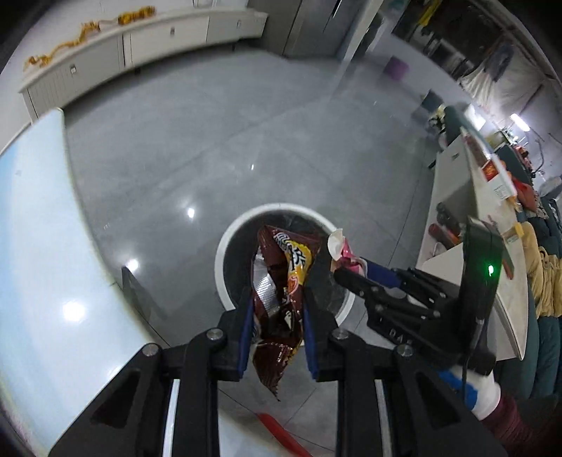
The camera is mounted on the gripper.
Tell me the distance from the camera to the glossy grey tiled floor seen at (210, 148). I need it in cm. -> 74.0
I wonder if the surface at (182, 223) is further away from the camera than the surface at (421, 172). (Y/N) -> N
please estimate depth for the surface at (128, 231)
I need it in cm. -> 53.7
